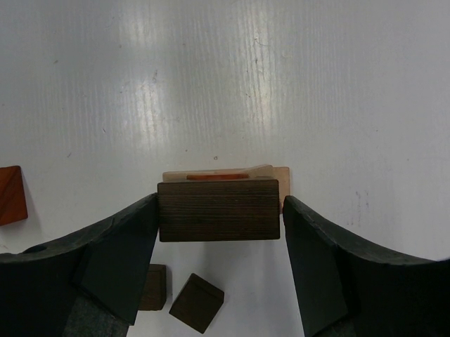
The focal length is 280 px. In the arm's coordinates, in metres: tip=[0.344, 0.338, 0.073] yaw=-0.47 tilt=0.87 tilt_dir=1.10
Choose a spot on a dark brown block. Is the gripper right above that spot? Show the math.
Dark brown block: at (226, 210)
Where the gripper would land: (220, 201)
Error right in the image ≈ 0.004 m
Error up in the image ≈ -0.003 m
Image right, in the arm's axes = (cos(yaw), sin(yaw)) = (cos(-0.47), sin(-0.47)) = (0.892, -0.453)
Image up, in the arm's axes = (-sin(yaw), cos(yaw)) = (0.453, 0.892)
Move = error right × image right + error up × image up = 0.004 × (0.892, -0.453) + (-0.003) × (0.453, 0.892) = (0.002, -0.004) m
Goal = tip + move = (0.344, 0.338) + (0.002, -0.004) = (0.346, 0.334) m
Length of the move = √(0.002² + (-0.004)²) = 0.004 m
Lined up (within 0.02 m)? 0.004 < 0.02, so yes
